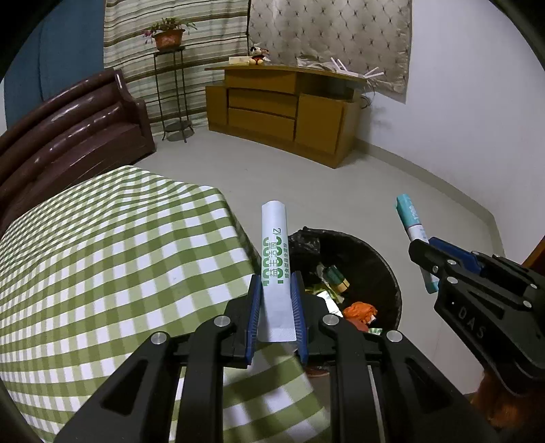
- Distance between the point at (x=236, y=376) and the point at (x=351, y=125) please
In centimetres, please. Roughly is fine.
= 152
- How far off is the point at (x=327, y=186) from whoever took this picture in centimetres? Roughly is fine.
= 124
- Seen from the camera, which is farther off, the point at (x=351, y=125) or the point at (x=157, y=179)?
= point at (x=351, y=125)
- Say the depth of the point at (x=280, y=123). In centimetres, please. Roughly is fine.
= 137
- Depth to the point at (x=270, y=391), please. In centimetres, please. Roughly is fine.
= 10
- Who's closer to the camera, the point at (x=222, y=305) or the point at (x=236, y=376)?
= point at (x=236, y=376)
